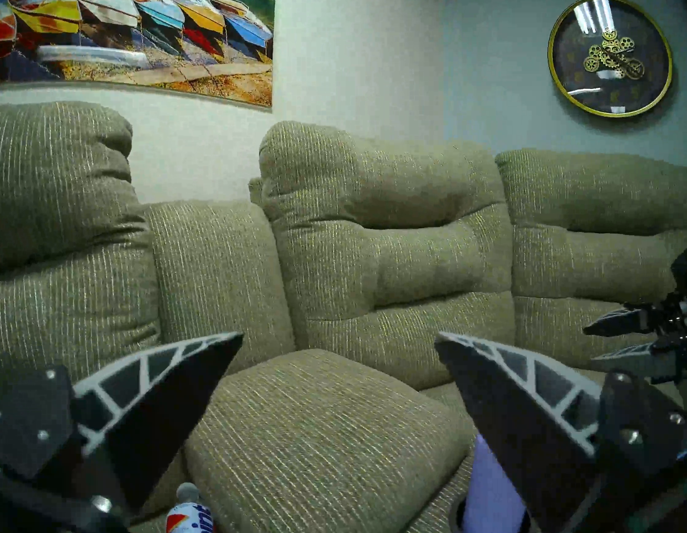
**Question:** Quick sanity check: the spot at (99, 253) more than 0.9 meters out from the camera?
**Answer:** no

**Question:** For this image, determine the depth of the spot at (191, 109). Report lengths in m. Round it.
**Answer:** approx. 0.79 meters

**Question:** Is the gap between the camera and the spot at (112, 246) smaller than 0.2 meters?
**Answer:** no

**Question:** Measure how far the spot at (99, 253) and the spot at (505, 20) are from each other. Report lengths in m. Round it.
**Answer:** approx. 1.91 meters

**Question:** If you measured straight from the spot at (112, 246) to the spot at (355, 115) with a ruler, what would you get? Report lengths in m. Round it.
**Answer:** approx. 1.09 meters

